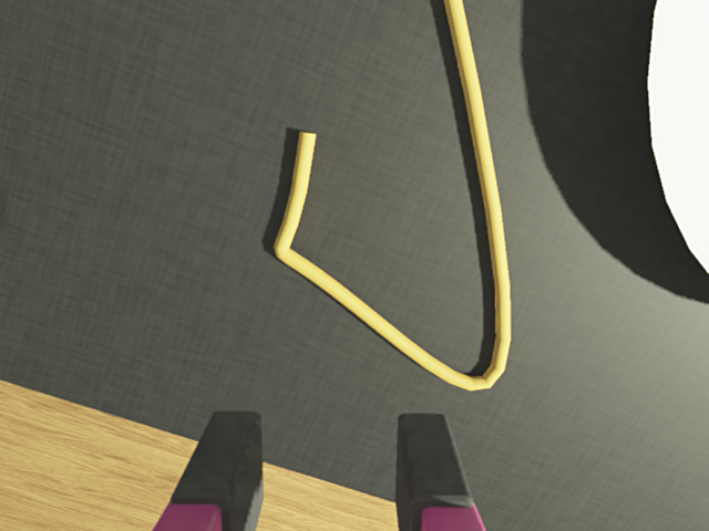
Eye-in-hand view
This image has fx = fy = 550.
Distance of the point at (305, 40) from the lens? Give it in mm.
169 millimeters
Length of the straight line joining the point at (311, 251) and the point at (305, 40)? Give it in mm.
68 millimeters
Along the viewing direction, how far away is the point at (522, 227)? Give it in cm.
19.0 centimeters
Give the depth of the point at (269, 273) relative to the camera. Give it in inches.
7.5 inches
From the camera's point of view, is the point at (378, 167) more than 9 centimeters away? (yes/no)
yes
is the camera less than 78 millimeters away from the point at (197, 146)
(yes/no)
no
